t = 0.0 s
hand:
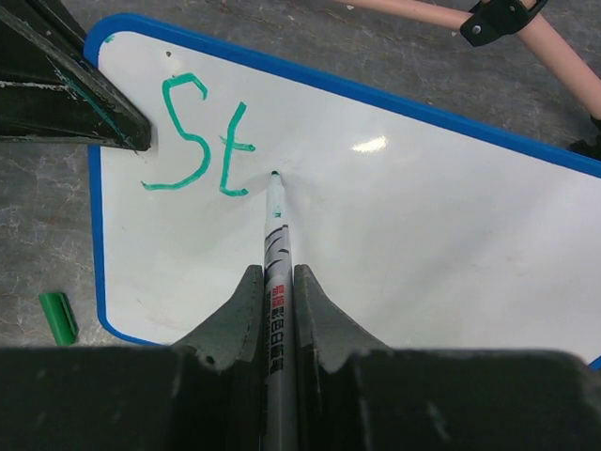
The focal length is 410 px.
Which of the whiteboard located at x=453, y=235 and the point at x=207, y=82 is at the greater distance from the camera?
I'd go with the whiteboard located at x=453, y=235.
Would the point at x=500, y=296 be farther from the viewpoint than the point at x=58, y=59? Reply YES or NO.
YES.
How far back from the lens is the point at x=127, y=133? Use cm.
About 17.1 cm.
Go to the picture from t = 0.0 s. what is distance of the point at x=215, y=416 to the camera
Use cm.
3.8 cm, roughly.
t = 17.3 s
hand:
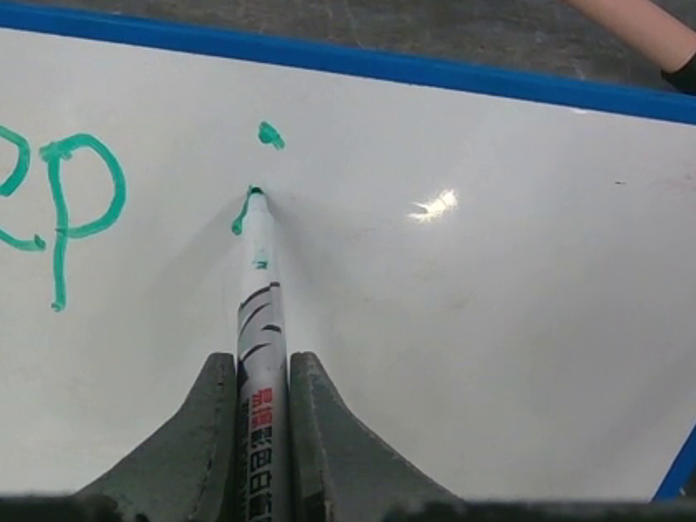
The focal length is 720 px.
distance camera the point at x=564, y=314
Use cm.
It's 19.4 cm away.
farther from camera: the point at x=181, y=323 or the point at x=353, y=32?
The point at x=353, y=32.
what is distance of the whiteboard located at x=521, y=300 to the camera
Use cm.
Close to 19.3 cm.
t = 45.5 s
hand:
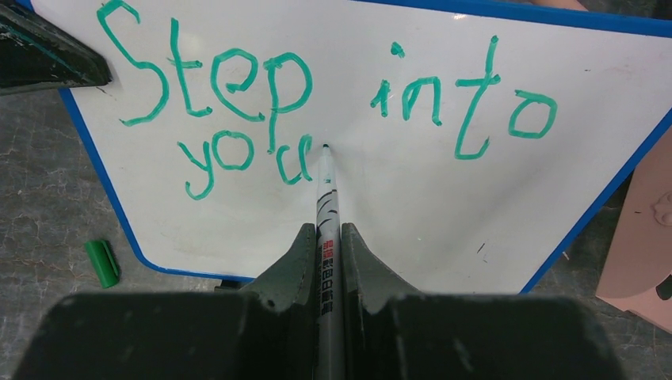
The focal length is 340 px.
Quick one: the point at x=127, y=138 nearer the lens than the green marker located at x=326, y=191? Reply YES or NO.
NO.
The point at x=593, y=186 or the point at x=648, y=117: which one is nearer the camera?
The point at x=648, y=117 is in front.
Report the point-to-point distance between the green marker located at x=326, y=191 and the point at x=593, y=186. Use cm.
It comes to 14.8 cm.
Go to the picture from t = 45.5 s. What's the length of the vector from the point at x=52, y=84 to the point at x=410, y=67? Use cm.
Roughly 16.2 cm in a straight line.
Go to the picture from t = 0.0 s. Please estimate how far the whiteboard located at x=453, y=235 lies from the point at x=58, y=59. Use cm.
They're about 18.8 cm apart.
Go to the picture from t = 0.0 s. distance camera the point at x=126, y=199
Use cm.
It's about 20.3 cm away.
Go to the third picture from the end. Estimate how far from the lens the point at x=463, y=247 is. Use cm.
20.6 cm.
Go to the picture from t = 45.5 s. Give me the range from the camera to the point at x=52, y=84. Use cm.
The point at x=52, y=84 sits about 15.5 cm away.
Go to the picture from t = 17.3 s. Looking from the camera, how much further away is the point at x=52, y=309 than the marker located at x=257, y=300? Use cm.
About 5.2 cm further away.
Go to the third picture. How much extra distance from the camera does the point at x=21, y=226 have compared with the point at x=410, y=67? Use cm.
Approximately 14.2 cm.
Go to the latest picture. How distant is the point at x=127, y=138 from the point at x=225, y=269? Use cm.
approx 11.7 cm
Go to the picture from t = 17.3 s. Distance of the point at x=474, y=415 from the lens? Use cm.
Estimated at 21.1 cm.
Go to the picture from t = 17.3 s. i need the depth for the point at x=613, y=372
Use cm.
It's roughly 20.1 cm from the lens.
